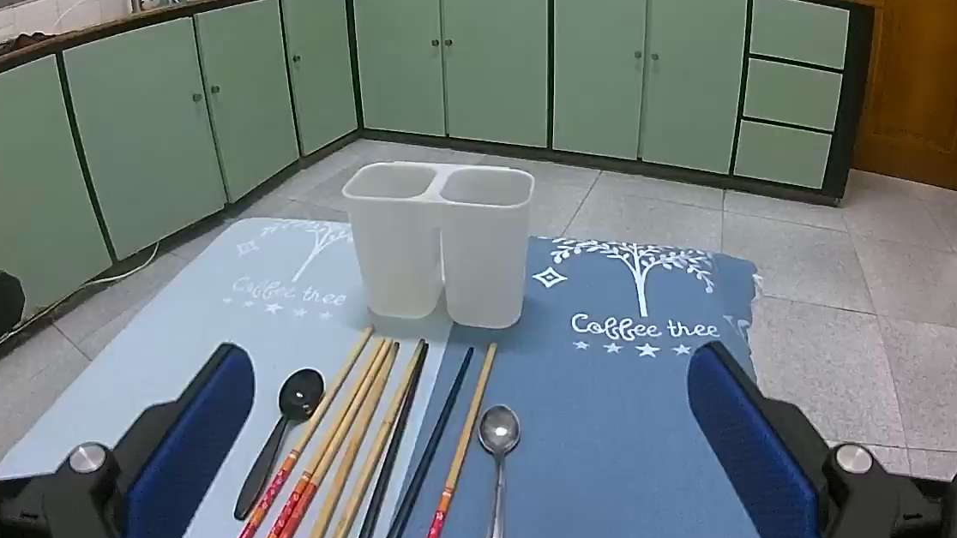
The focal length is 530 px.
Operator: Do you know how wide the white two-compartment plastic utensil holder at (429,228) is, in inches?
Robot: 5.6 inches.
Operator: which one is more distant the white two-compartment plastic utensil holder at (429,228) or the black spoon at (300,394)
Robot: The white two-compartment plastic utensil holder.
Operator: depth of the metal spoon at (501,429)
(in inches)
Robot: 13.5 inches.
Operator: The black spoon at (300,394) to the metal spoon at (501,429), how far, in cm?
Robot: 15.3 centimetres.
